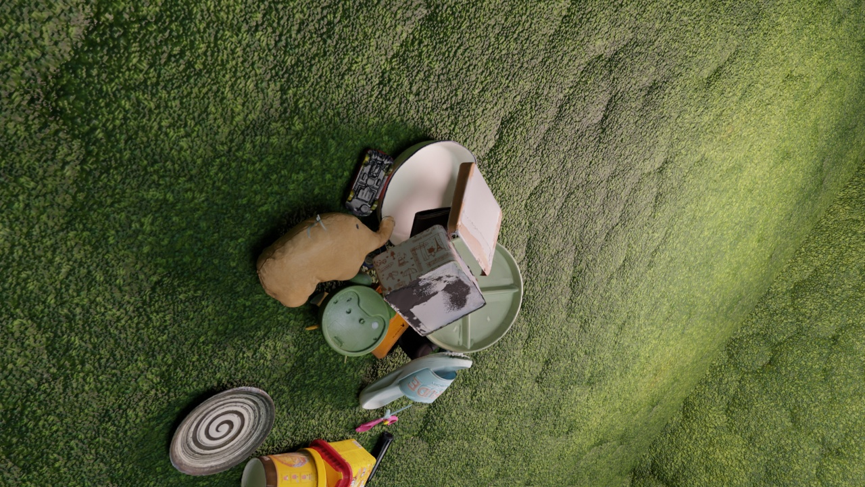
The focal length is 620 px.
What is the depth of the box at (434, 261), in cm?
101.3
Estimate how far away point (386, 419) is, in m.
1.26
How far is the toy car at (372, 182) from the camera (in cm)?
96.3
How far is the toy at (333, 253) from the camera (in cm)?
93.2
